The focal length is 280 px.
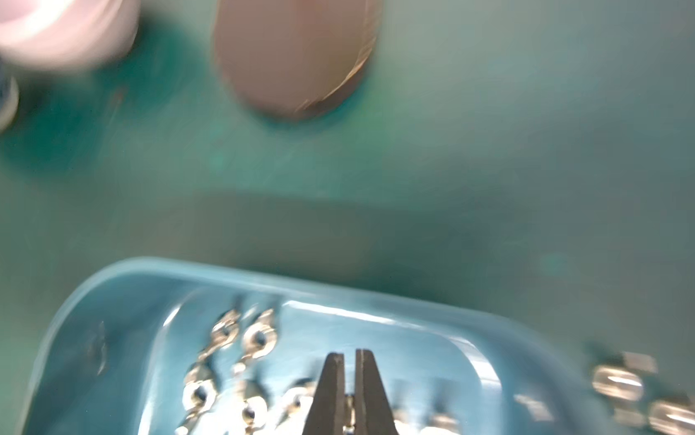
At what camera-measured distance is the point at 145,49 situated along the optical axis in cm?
23.7

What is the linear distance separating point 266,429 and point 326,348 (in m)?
0.060

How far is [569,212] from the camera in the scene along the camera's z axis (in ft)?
0.642

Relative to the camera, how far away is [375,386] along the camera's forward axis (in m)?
0.075

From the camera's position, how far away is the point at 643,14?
227mm

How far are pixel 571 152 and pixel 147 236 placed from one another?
0.315 m

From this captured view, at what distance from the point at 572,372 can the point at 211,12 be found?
0.369 metres

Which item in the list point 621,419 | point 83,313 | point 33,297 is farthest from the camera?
point 33,297

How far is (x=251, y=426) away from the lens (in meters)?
0.177

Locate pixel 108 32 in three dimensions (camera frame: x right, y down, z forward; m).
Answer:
(-0.183, -0.131, 0.199)

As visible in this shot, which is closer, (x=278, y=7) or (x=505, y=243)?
(x=505, y=243)

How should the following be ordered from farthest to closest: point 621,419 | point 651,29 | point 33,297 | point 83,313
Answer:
point 651,29
point 33,297
point 621,419
point 83,313

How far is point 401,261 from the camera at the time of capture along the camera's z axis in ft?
0.635

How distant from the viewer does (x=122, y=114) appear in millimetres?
228

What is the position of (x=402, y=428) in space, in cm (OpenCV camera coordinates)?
(3.3, 12.1, 17.4)

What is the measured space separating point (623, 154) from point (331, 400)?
0.244m

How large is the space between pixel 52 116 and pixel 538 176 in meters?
0.399

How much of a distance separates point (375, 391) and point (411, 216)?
140mm

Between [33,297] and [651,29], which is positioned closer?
[33,297]

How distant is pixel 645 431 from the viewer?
6.67 inches

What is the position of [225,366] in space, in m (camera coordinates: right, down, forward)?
(-0.084, 0.095, 0.185)

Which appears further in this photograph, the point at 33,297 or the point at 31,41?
the point at 33,297

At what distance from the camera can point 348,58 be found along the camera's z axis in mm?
210
